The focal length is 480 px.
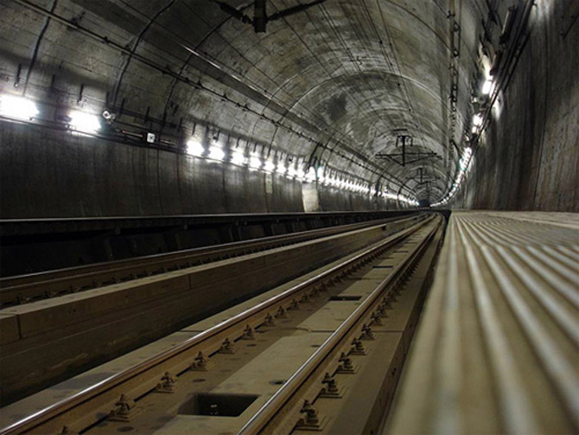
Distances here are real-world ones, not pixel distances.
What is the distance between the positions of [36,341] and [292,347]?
259 centimetres

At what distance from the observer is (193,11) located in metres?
13.3

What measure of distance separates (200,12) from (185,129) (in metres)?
4.31

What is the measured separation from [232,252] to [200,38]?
7037 mm

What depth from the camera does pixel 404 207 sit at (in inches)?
3024

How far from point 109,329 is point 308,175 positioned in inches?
928

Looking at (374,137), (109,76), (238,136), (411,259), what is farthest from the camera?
(374,137)

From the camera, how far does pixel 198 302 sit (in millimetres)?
7484

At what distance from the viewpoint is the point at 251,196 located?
22.0 metres

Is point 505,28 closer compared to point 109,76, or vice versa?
point 505,28

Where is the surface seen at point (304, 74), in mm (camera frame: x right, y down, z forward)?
(632, -5955, 20141)

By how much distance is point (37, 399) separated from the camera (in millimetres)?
3869

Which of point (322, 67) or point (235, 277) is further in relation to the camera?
point (322, 67)

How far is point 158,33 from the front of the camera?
13172 millimetres

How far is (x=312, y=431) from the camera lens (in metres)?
3.04

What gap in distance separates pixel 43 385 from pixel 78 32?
30.2 ft

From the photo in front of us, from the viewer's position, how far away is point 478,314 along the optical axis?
1645mm

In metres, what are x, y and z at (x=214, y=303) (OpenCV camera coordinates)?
(-1.23, 1.42, 7.91)

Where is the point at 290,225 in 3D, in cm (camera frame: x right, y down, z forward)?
(5, 32, 1988)

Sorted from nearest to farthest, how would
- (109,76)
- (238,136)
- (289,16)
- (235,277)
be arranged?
(235,277)
(109,76)
(289,16)
(238,136)

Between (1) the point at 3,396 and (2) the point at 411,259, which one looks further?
(2) the point at 411,259

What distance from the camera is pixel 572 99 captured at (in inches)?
289

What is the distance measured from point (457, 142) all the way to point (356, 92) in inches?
339
